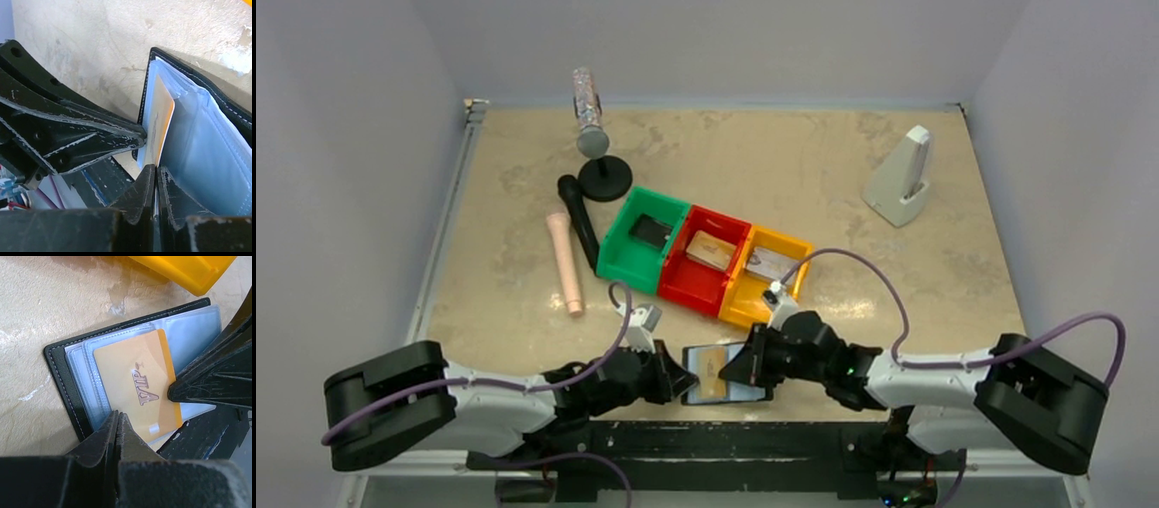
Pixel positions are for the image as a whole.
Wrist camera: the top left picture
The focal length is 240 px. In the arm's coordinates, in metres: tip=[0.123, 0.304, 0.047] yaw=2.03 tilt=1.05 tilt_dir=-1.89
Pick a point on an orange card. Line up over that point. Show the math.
Orange card: pixel (164, 117)
Going straight down, the gripper lands at: (181, 163)
Offset right in the image ≈ -0.001 m
Offset up in the image ≈ 0.033 m
Image right, in the arm's axes = (cos(yaw), sin(yaw)) = (cos(2.03), sin(2.03)) = (-0.443, 0.896)
Image up, in the arm's axes = (-sin(yaw), cos(yaw)) = (-0.896, -0.443)
Move = offset right × image right + offset up × image up = -0.001 × (-0.443, 0.896) + 0.033 × (-0.896, -0.443) = (-0.029, -0.016) m
Target = tip + move = (0.123, 0.304) + (-0.029, -0.016) = (0.094, 0.288) m
Distance to move = √((-0.029)² + (-0.016)²) = 0.033 m
Lined up to begin with (within 0.02 m)? 0.033 ≥ 0.02, so no
